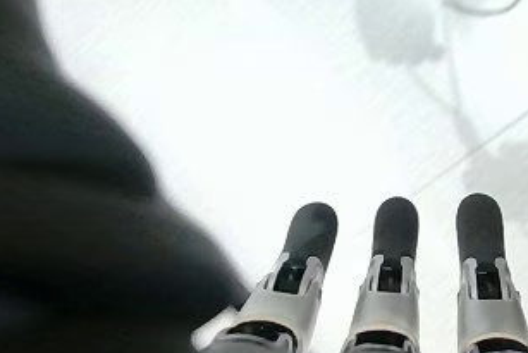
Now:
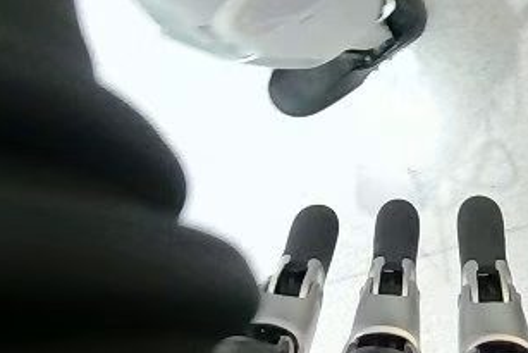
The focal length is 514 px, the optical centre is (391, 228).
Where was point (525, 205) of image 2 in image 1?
out of view
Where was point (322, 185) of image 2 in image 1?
out of view
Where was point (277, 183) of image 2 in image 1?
out of view
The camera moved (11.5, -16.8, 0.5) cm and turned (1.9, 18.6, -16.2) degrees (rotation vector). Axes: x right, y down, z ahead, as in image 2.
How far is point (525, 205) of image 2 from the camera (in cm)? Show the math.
Match in image 1: out of view, so can't triangulate
Depth by eye ~ 56.9 cm
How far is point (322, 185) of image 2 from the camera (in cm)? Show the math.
Match in image 1: out of view, so can't triangulate
Depth by eye ~ 56.0 cm
